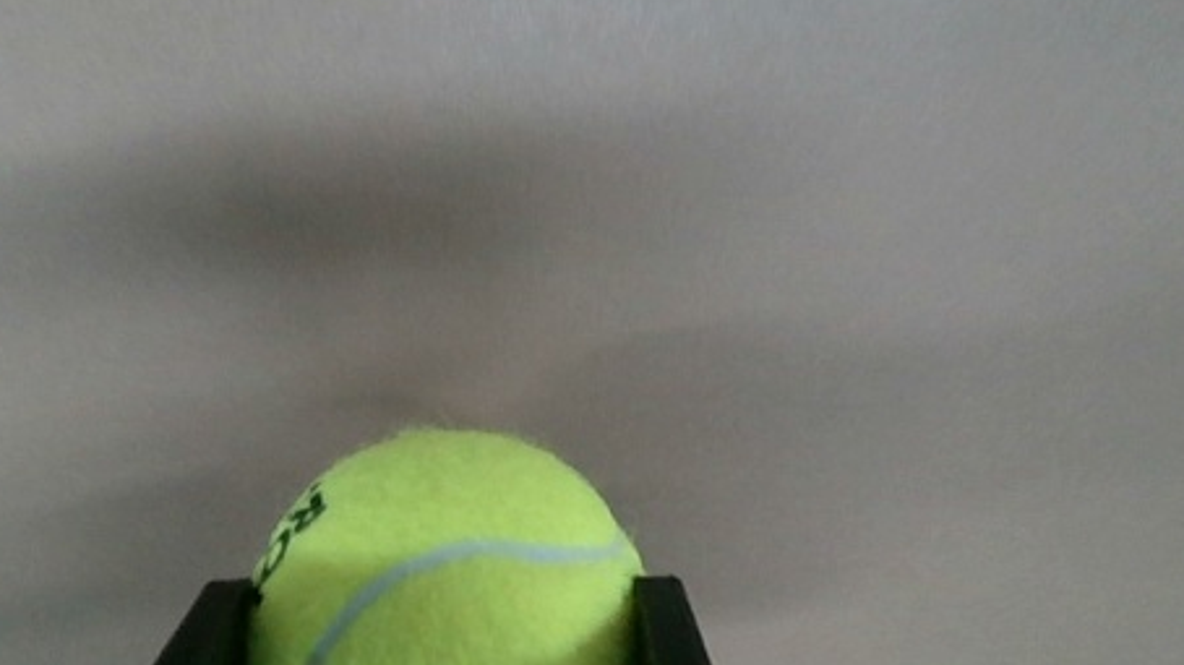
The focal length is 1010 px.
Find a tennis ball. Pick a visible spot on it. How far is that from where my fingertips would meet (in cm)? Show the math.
Where the fingertips would meet: at (442, 621), depth ≈ 16.4 cm
Tennis ball: at (444, 645), depth ≈ 13.3 cm
Forward = object depth − fingertip depth = 13.3 − 16.4 = -3.1 cm
Right of the fingertips ≈ 0.2 cm
Down from the fingertips ≈ -0.8 cm
Distance = √(forward² + right² + down²) = √((-3.1)² + 0.2² + (-0.8)²) = 3.2 cm
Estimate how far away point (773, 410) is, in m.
0.213
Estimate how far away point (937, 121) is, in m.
0.201
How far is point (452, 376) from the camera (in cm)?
21.1
